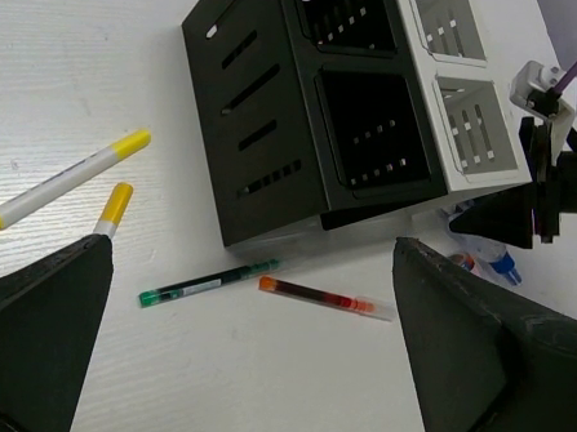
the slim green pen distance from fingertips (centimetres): 22.2
